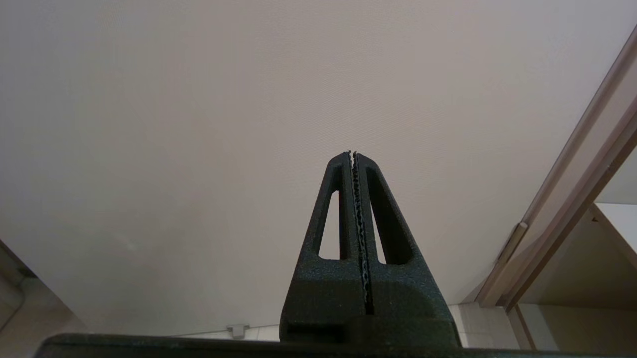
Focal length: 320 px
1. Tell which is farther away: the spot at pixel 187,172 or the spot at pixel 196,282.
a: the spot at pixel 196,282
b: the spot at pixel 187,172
a
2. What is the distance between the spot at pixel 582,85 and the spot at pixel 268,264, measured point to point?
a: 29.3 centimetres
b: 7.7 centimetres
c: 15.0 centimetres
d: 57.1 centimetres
d
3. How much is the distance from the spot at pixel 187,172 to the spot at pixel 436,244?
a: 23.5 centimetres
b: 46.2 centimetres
b
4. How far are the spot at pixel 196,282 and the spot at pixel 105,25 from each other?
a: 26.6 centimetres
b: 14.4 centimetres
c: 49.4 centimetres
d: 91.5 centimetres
c
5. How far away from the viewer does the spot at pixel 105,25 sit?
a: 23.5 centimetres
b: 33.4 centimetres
b
